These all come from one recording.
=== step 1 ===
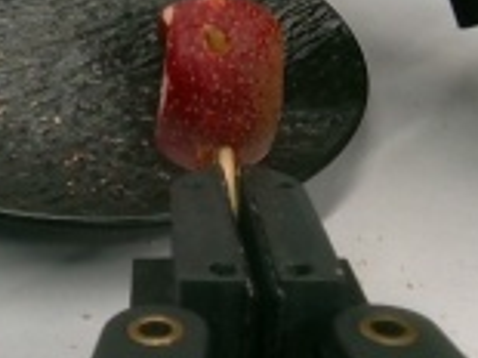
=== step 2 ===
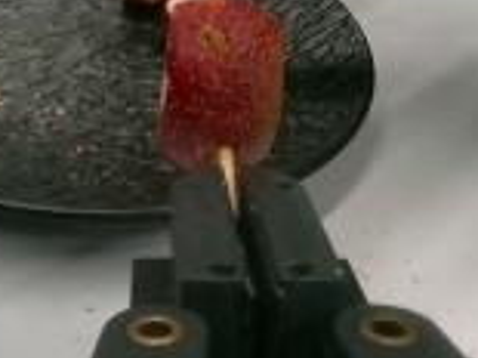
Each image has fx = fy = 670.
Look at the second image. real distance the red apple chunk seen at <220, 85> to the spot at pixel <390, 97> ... 18.2cm
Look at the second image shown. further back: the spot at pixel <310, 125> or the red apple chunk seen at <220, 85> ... the spot at pixel <310, 125>
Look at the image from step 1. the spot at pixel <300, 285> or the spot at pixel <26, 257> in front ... the spot at pixel <300, 285>
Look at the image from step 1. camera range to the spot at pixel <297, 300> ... 7.7cm
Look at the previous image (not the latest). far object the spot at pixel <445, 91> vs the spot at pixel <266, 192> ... the spot at pixel <445, 91>
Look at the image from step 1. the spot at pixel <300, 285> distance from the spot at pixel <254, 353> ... 1.3cm
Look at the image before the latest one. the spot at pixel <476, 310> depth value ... 21.0cm
